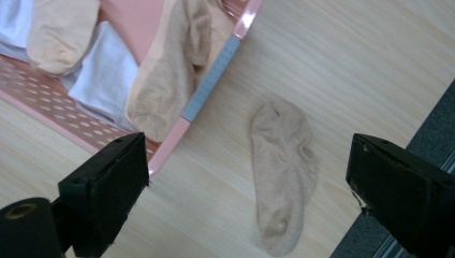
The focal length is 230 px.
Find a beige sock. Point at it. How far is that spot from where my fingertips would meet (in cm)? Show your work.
Where the fingertips would meet: at (245, 142), depth ≈ 11.2 cm
Beige sock: at (283, 158), depth ≈ 27.5 cm
Forward = object depth − fingertip depth = 27.5 − 11.2 = 16.3 cm
Right of the fingertips ≈ 5.8 cm
Down from the fingertips ≈ 2.8 cm
Straight-line distance = √(forward² + right² + down²) = √(16.3² + 5.8² + 2.8²) = 17.5 cm
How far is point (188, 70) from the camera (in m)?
0.234
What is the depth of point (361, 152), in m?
0.086
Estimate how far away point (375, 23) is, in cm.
27.1
